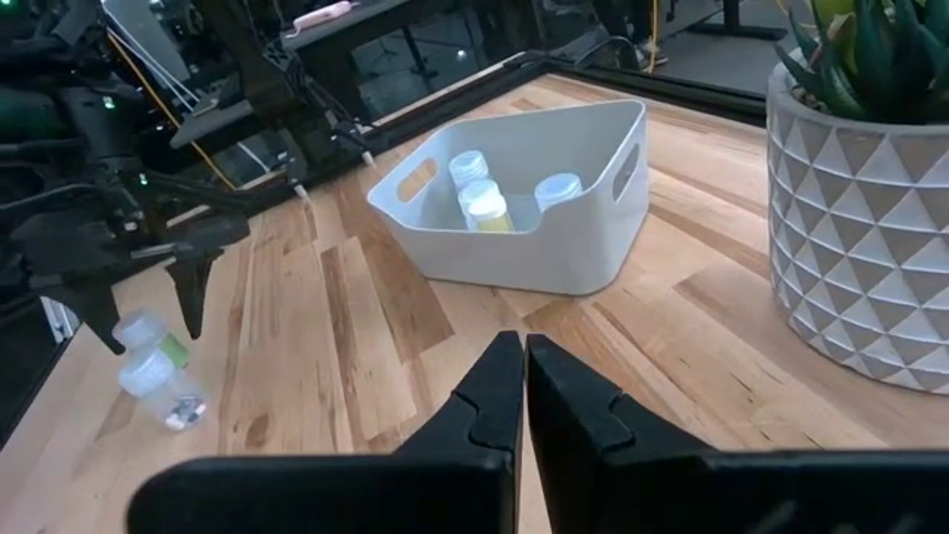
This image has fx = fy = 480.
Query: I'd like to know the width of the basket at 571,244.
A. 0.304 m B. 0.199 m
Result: B.
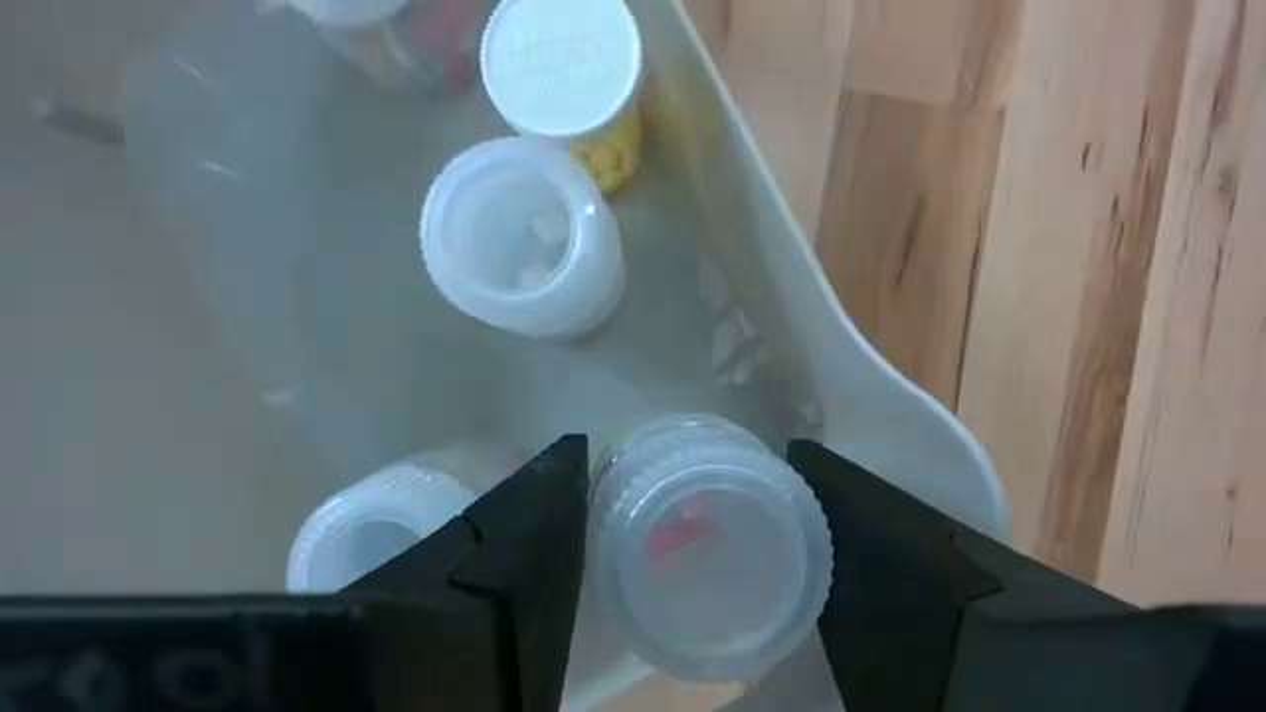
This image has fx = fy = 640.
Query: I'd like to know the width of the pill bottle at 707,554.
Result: 0.031 m
